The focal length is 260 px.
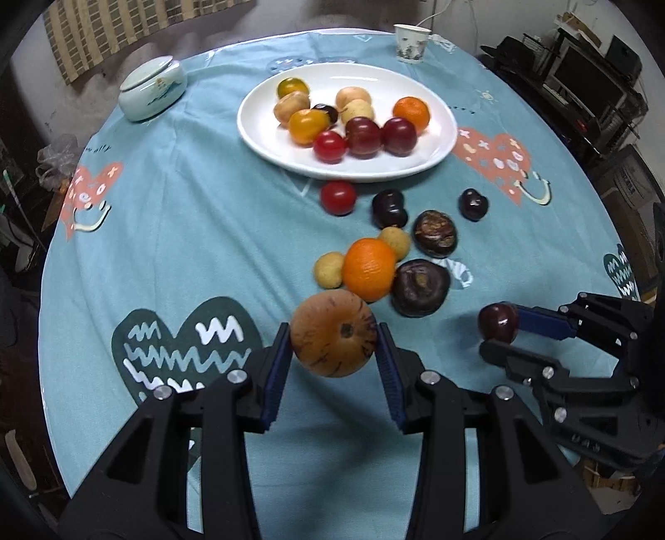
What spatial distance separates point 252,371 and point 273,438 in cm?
11.1

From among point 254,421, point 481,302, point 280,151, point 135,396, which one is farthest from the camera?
point 280,151

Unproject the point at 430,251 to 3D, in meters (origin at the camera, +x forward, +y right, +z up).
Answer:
(0.201, 0.082, 0.010)

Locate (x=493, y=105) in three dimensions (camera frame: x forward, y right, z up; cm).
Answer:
(32.0, 28.5, 28.0)

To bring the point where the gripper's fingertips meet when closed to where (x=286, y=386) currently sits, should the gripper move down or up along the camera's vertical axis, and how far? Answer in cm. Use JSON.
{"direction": "down", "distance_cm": 5.2}

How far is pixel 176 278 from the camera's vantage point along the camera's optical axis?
194 millimetres

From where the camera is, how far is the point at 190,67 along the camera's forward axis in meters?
0.378

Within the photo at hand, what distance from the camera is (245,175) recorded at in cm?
24.0

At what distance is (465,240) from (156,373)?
0.300 meters

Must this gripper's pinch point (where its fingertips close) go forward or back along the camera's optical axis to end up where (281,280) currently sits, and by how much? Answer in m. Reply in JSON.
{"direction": "forward", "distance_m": 0.067}

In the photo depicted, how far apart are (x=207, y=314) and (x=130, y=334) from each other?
0.280ft

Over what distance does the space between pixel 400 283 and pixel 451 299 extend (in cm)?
5.4

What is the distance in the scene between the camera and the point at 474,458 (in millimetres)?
136

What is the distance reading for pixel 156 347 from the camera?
0.169 metres

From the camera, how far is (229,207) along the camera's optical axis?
224 millimetres

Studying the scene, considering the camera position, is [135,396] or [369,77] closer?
[135,396]

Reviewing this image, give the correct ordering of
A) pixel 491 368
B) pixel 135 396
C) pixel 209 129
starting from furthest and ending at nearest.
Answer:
pixel 209 129
pixel 491 368
pixel 135 396

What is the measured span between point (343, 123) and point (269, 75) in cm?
22.3

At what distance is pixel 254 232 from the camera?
214mm

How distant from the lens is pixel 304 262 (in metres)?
0.204

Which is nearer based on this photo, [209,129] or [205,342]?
[205,342]

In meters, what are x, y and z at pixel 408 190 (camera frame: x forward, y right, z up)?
(0.236, 0.074, 0.072)

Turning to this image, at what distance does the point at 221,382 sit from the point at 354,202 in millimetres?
178

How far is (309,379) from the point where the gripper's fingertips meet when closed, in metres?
0.061

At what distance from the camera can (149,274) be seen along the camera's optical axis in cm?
19.4

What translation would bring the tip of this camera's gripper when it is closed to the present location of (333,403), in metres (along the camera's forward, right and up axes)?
(0.030, 0.001, -0.063)

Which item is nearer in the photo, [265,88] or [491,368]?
[491,368]
